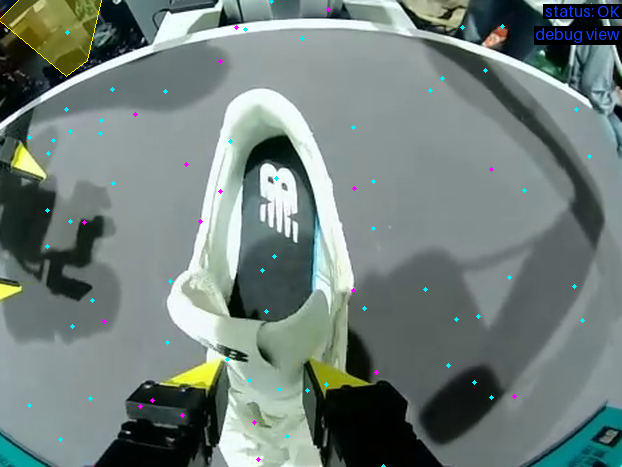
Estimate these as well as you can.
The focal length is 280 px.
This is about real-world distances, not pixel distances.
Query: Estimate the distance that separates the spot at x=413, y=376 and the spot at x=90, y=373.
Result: 0.319 meters
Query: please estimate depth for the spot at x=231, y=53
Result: 0.311 meters
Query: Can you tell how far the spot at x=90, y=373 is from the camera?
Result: 0.195 meters
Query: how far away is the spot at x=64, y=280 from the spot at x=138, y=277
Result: 0.111 meters
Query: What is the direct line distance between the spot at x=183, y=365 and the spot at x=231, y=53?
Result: 0.374 meters
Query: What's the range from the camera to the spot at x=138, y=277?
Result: 0.227 meters
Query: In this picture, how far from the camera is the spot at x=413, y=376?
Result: 0.214 meters
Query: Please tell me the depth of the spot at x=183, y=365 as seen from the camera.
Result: 0.208 meters
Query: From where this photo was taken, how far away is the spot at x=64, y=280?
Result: 0.220 meters
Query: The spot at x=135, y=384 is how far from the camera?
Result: 0.198 meters
